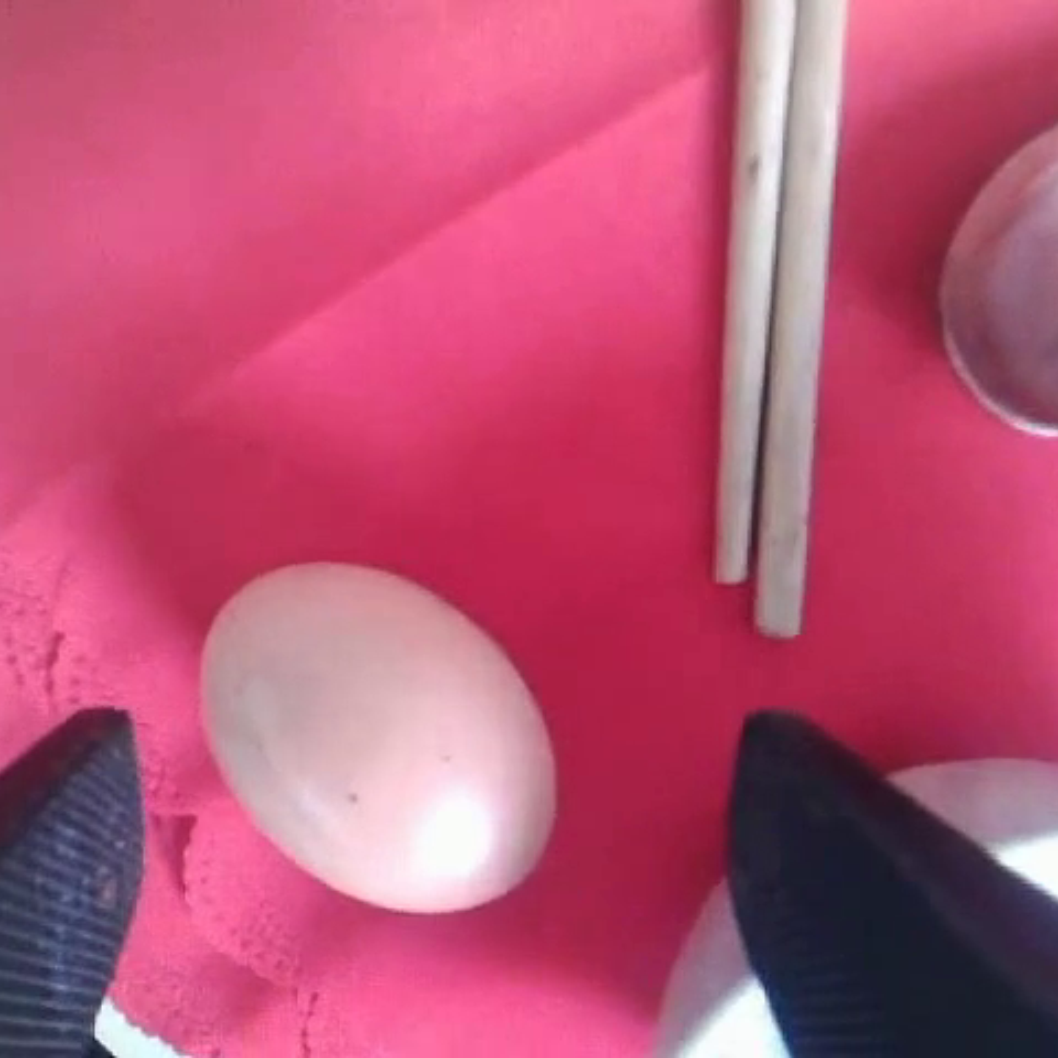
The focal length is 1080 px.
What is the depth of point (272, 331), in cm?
16.3
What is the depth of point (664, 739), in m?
0.18
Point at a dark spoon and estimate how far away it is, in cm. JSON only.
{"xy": [1056, 265], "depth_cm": 14.8}
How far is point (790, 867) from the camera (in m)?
0.10
